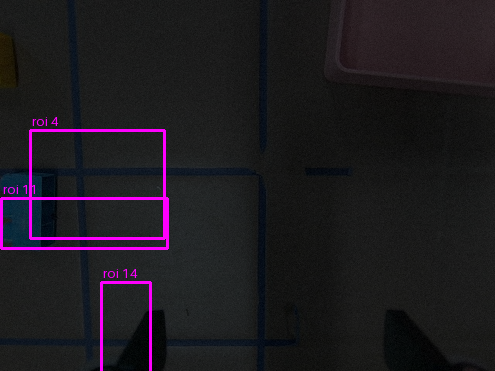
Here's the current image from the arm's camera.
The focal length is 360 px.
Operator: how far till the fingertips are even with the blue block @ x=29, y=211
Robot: 11.2 inches
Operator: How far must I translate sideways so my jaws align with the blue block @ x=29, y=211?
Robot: 11.4 inches to the left
